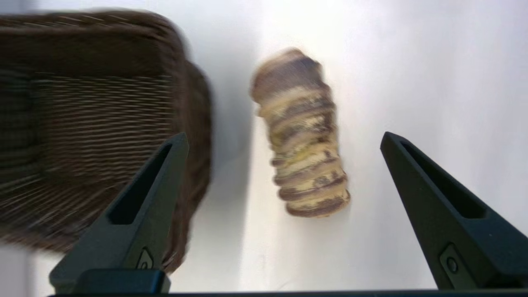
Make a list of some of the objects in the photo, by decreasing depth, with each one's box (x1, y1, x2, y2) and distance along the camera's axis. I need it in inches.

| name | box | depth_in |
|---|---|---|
| brown wicker basket | [0, 11, 211, 272] | 12.9 |
| brown ridged root | [251, 49, 350, 217] | 8.9 |

